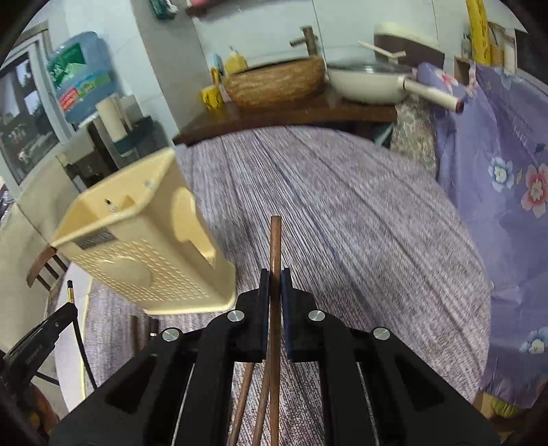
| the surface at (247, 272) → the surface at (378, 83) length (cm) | 57 |
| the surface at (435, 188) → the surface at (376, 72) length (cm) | 37 |
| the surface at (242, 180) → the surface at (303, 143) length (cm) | 15 |
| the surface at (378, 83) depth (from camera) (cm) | 43 |
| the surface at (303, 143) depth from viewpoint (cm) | 42 |
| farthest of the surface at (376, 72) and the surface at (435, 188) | surface at (376, 72) |
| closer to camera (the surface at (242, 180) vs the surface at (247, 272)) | surface at (247, 272) |
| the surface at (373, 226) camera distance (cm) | 24 |
